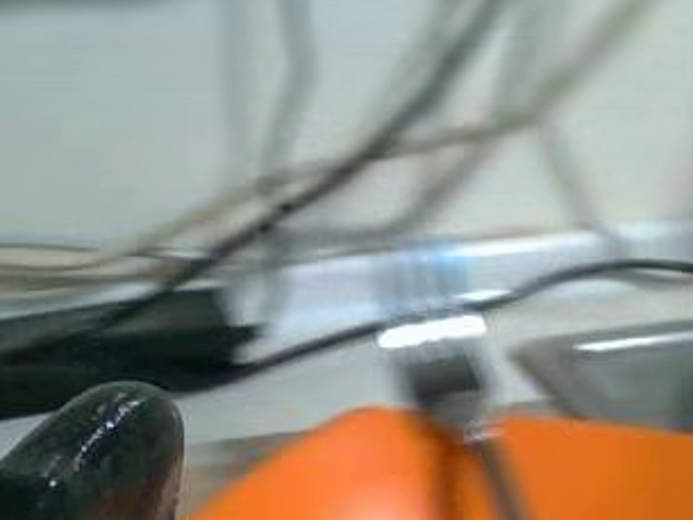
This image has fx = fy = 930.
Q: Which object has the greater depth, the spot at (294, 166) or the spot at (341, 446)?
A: the spot at (294, 166)
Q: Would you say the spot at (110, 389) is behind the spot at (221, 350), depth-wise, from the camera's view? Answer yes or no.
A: no
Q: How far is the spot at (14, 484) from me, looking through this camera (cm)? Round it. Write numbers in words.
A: eight centimetres
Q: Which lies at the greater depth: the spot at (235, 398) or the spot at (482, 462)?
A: the spot at (235, 398)
